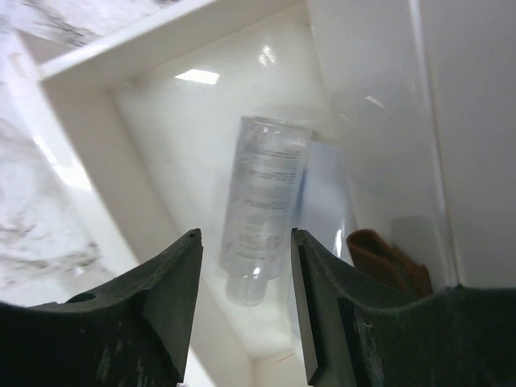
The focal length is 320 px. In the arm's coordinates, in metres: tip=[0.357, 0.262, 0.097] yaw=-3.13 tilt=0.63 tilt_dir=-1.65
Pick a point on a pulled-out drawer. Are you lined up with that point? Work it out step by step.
Pulled-out drawer: at (89, 145)
Going straight down, the gripper lands at: (246, 215)
Gap right in the image ≈ -0.074 m
Gap up in the image ≈ 0.044 m
Image right, in the arm's axes = (cos(yaw), sin(yaw)) = (cos(-3.13), sin(-3.13)) = (-1.000, -0.012)
Image up, in the arm's axes = (-sin(yaw), cos(yaw)) = (0.012, -1.000)
Move = gap right * image right + gap up * image up = -0.074 * (-1.000, -0.012) + 0.044 * (0.012, -1.000) = (0.075, -0.043) m
New position = tip + move = (0.357, 0.262) + (0.075, -0.043) = (0.432, 0.219) m
Length of the move = sqrt(0.075^2 + (-0.043)^2) = 0.086 m
Lined up (within 0.02 m)? 0.086 >= 0.02, so no
